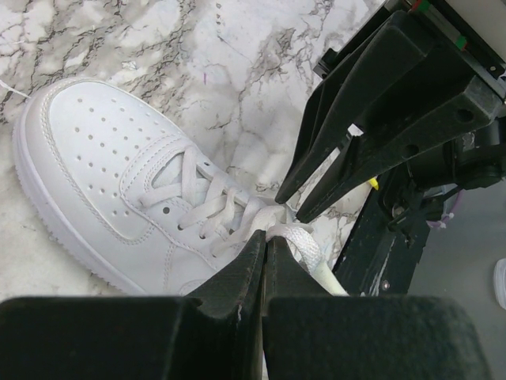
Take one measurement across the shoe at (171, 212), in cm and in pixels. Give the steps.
Real span ~ 10.4 cm
Opposite edges: (115, 287), (210, 161)
Span in the image = sqrt((210 - 115)**2 + (287 - 161)**2) = 158 px
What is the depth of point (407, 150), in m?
0.18
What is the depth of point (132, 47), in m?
0.27
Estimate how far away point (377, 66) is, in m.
0.15
